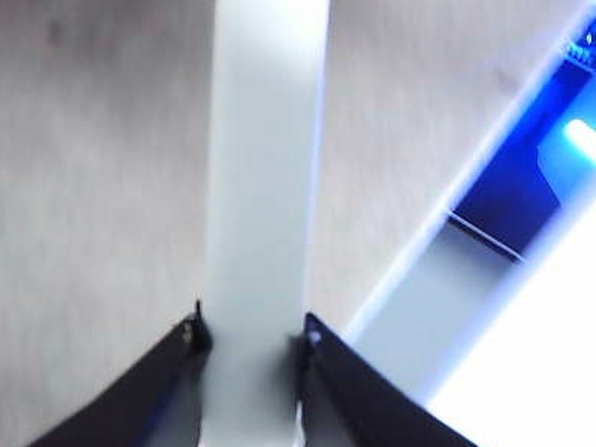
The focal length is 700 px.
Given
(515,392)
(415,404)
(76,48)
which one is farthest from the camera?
(515,392)

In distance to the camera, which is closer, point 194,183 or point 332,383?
point 332,383

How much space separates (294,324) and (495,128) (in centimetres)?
14.6

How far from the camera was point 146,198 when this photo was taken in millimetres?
257

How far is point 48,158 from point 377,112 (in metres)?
0.123

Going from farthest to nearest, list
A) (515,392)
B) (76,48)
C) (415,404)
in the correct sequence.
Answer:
(515,392), (76,48), (415,404)

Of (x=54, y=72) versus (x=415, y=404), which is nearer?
(x=415, y=404)

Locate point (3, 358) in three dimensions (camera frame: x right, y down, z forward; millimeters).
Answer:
(-121, 56, 283)

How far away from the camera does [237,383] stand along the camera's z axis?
118 millimetres

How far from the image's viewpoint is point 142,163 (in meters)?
0.254

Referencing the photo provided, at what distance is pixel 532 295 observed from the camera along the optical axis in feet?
0.837

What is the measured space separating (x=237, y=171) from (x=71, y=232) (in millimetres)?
174

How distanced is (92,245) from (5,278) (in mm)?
41

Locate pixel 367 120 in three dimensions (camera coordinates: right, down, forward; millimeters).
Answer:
(24, -35, 240)

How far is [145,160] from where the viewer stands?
253 mm

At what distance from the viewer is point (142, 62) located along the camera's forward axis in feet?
0.798

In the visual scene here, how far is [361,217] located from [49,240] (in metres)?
0.120

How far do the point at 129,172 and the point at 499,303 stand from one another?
0.143 m

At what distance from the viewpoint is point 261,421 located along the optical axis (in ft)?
0.392

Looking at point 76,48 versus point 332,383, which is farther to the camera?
point 76,48

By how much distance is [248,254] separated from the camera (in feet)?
0.370

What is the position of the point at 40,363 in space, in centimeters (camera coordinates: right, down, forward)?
(-10.5, 5.7, 28.2)

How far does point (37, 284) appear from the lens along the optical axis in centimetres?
27.2
